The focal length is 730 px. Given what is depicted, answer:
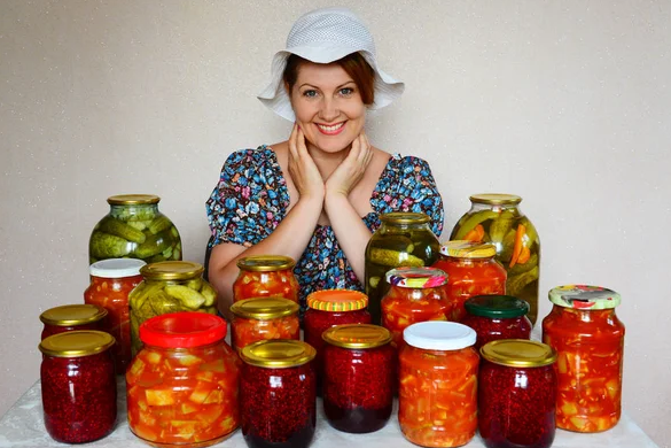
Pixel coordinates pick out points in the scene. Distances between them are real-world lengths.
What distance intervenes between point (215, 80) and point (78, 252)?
72cm

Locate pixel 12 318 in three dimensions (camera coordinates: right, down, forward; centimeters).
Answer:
(-108, 32, 244)

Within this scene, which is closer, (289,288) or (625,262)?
(289,288)

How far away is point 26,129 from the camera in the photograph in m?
2.32

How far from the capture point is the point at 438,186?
2.37 metres

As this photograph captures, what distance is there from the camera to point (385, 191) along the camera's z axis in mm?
1926

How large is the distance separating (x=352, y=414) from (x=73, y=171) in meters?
1.69

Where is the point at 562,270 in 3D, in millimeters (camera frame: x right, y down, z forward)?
(757, 155, 2430)

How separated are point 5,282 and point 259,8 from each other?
1.22 meters

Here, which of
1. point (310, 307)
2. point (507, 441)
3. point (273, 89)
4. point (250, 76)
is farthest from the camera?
point (250, 76)

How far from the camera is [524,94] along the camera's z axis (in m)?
2.31

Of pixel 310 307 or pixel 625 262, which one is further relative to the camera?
pixel 625 262

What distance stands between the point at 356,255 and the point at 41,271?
125 centimetres

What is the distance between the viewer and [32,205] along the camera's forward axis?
7.74ft

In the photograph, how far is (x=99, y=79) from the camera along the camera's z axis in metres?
2.28

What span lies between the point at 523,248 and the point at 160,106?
4.61 ft

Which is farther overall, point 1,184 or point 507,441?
point 1,184

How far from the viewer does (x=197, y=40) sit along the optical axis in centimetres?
226

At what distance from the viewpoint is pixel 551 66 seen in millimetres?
2303

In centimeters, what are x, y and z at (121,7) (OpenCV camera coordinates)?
(-66, -67, 224)

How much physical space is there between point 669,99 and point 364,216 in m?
1.15

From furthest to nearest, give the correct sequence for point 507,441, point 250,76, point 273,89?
point 250,76 > point 273,89 > point 507,441

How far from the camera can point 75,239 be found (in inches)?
93.8
